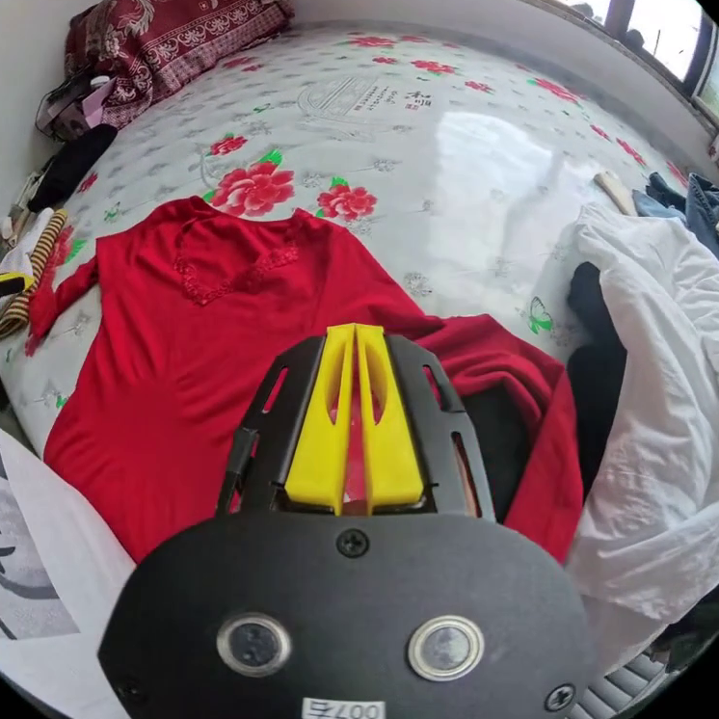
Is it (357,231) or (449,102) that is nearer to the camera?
(357,231)

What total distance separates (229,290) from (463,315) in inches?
10.36

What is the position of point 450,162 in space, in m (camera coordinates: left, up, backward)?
(-0.153, 0.311, -0.350)

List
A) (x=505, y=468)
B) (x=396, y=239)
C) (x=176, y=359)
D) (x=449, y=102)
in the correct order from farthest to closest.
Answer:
(x=449, y=102), (x=396, y=239), (x=176, y=359), (x=505, y=468)

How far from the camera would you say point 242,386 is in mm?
254

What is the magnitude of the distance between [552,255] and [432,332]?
233mm

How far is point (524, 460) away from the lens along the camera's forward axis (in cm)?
20.9

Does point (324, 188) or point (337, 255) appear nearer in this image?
point (337, 255)

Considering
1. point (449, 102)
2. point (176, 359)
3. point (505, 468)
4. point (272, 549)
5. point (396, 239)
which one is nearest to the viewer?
point (272, 549)

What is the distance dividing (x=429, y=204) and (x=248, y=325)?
27.9 centimetres

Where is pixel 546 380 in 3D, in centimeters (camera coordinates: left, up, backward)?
(-17.7, -2.3, -22.2)

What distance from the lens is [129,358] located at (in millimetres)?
261

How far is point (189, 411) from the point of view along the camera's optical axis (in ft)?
0.81

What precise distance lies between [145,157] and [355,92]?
515 millimetres

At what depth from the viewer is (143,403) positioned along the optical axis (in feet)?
0.82

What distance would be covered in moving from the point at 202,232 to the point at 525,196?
493mm

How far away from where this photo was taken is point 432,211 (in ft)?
1.04

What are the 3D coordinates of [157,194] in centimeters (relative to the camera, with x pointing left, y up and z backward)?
(36.2, 29.1, -34.2)

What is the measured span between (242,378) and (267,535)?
0.762 ft

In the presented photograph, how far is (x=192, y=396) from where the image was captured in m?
0.25

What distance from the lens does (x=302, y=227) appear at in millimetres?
295

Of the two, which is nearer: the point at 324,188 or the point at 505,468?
the point at 505,468

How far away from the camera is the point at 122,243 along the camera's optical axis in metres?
0.30
